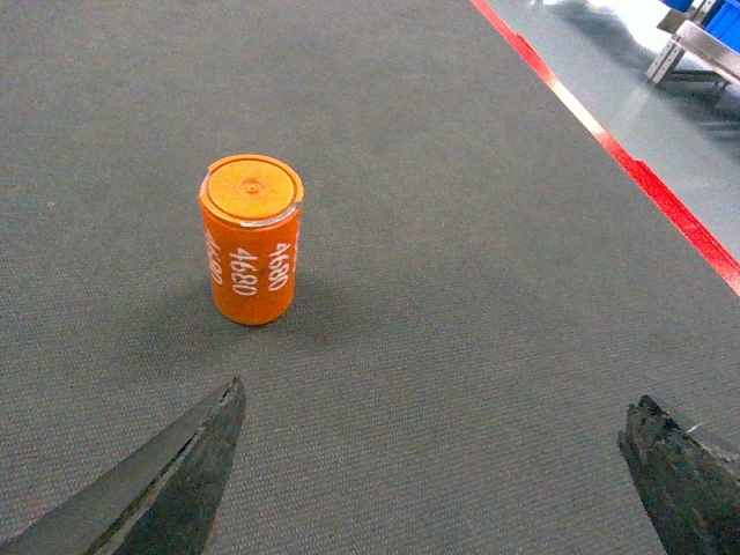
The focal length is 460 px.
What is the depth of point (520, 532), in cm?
19.8
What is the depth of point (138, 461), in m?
0.074
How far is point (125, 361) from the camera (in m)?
0.212
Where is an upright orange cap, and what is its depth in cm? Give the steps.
Pixel: (251, 239)
Endpoints: (206, 239), (298, 239)
Size in pixels = 298 - 206 = 92 px
Physical size ≈ 3.9 cm
Depth = focal length × physical size / size in pixels = 460 × 3.9 / 92 = 19.5 cm
